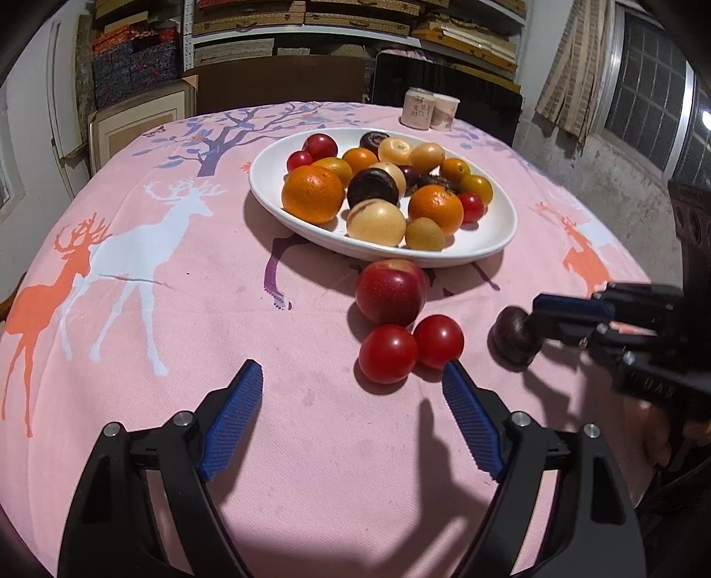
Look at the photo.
Ranking the point at (479, 371) and the point at (538, 286) by depth, the farther comes out as the point at (538, 286).
Of the point at (199, 198) and the point at (142, 332), the lower depth value goes to the point at (142, 332).
The camera is separated from the point at (257, 512) by 83 mm.
As far as I can tell, the point at (338, 206) is 192 mm from the camera.
Along the camera's viewing axis, the point at (142, 148) is 342 mm out.
Measured in 3D, the distance from the point at (257, 512) to the point at (142, 332) is 122 mm.
